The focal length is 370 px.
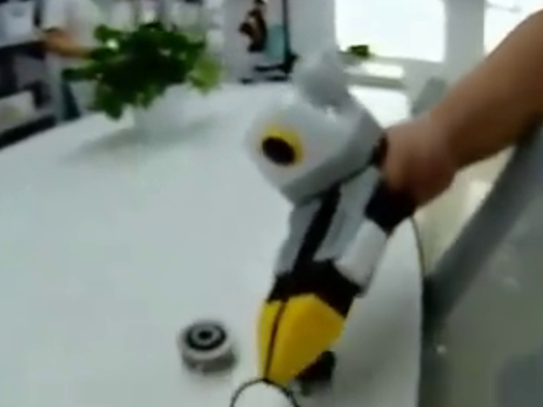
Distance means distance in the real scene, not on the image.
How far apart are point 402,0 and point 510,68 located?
5.235 m

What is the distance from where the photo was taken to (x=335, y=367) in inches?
9.87

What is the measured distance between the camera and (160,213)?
0.488 meters

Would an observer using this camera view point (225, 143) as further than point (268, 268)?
Yes

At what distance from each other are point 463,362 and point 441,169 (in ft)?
0.515

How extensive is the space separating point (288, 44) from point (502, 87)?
6.860 ft

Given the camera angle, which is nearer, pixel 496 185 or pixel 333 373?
pixel 333 373

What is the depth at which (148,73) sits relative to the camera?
780 millimetres

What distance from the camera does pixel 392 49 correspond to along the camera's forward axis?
4658mm

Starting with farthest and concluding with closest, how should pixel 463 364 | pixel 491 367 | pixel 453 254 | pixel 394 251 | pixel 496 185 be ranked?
1. pixel 394 251
2. pixel 453 254
3. pixel 496 185
4. pixel 463 364
5. pixel 491 367

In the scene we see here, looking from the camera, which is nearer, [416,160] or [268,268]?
[416,160]

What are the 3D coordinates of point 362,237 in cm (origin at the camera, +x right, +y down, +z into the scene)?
(4.9, 1.7, 19.2)

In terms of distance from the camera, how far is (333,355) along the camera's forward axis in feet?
0.779

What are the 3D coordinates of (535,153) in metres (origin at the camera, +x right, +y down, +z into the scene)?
(0.226, -0.050, 0.259)

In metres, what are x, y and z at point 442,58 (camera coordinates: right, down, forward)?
(2.372, -2.062, 4.476)

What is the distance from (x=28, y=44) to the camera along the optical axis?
6.586 ft

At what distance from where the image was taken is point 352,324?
0.964 ft

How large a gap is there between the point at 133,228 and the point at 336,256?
337mm

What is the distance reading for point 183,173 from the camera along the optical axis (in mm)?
638

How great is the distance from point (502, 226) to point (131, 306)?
0.344 metres

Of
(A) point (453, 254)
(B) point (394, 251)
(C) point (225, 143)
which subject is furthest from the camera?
(C) point (225, 143)

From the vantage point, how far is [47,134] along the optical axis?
108.8cm

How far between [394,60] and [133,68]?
4759mm
